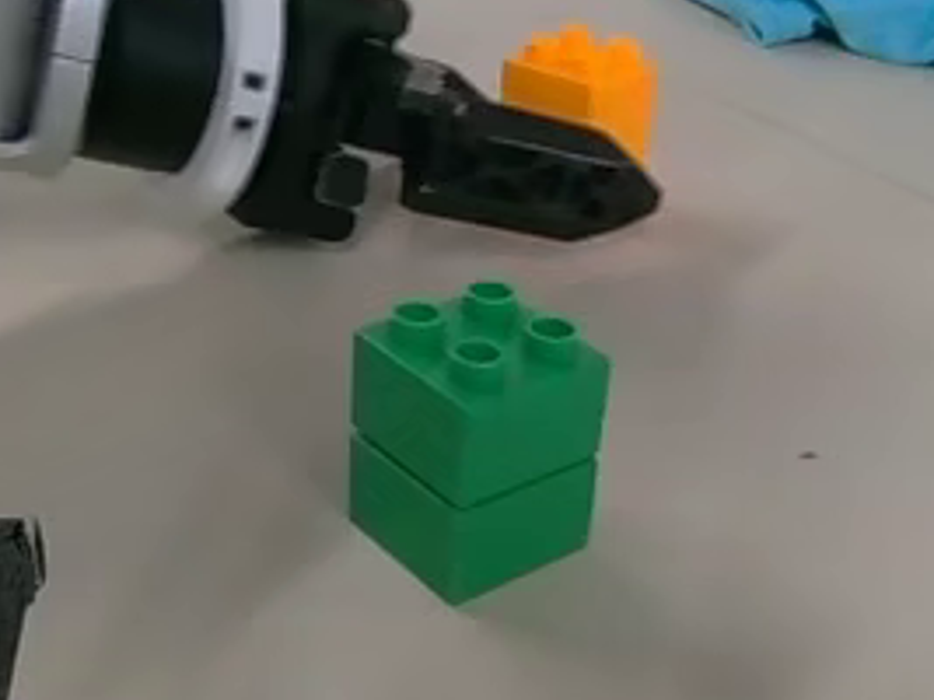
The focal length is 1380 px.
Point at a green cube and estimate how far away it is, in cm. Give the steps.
Position in the image: (480, 390)
Edge pixels: (354, 426), (608, 359)
Span in pixels = √((608 − 354)² + (426 − 359)²) = 263 px
True span ≈ 4.6 cm
Depth = focal length × true span / span in pixels = 1380 × 4.6 / 263 = 24.1 cm
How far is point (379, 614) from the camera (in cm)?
23.6
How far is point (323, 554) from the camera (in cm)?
25.0
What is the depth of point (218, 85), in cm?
30.4
